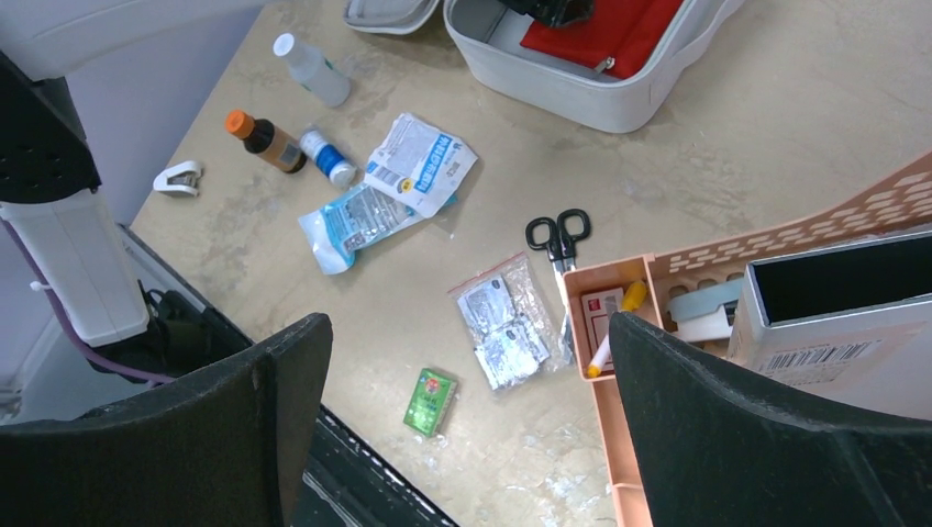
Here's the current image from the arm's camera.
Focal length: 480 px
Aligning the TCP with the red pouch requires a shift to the right.
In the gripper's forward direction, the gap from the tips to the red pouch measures 386 mm.
